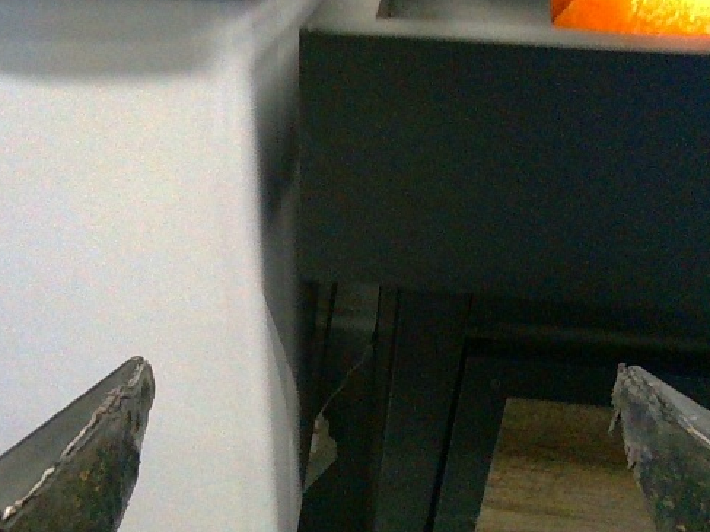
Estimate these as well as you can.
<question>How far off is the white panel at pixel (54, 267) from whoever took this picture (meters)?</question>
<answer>0.218 meters.</answer>
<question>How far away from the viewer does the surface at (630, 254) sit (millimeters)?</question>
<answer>196 millimeters.</answer>
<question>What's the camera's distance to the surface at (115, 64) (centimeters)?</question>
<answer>17.7 centimeters.</answer>
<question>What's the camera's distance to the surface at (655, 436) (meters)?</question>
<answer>0.091 meters.</answer>
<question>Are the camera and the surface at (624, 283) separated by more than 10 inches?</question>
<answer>No.</answer>
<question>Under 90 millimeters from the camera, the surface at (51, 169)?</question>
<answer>No.</answer>
